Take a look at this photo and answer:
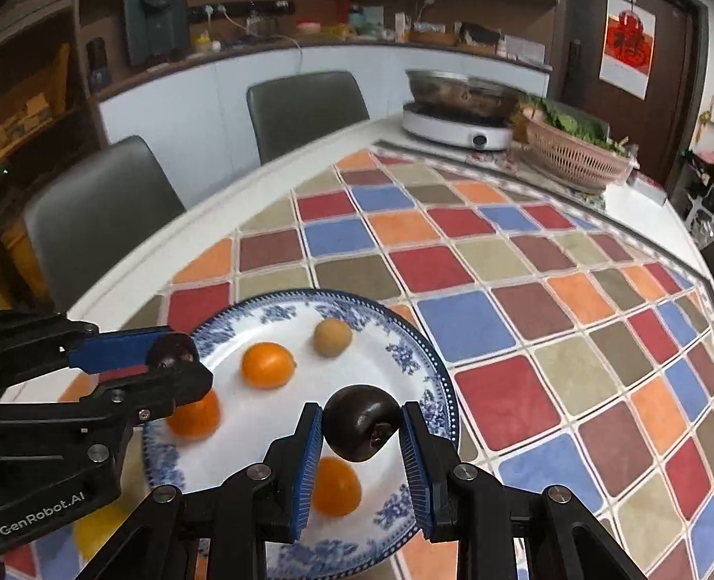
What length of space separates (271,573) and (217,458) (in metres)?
0.084

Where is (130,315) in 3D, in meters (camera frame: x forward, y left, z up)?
(0.273, 0.234, -0.020)

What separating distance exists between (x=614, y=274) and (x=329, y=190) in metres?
0.401

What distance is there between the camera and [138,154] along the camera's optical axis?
1.939ft

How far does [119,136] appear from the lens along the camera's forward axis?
1.989 ft

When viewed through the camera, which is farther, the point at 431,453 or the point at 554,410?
the point at 554,410

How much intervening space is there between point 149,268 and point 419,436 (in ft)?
1.205

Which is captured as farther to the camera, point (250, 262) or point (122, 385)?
point (250, 262)

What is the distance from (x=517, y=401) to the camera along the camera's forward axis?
0.668 ft

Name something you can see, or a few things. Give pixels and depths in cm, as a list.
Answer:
- tan fruit (333, 337): 22.3 cm

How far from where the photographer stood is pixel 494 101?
485mm

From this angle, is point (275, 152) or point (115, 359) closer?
point (115, 359)

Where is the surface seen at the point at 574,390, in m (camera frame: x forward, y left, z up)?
(0.205, -0.175, -0.075)

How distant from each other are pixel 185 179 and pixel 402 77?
145.2cm

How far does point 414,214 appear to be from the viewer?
387 millimetres

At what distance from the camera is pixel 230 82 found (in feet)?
2.734

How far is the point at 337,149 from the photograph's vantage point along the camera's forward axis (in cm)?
57.4

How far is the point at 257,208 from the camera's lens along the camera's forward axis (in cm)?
40.9
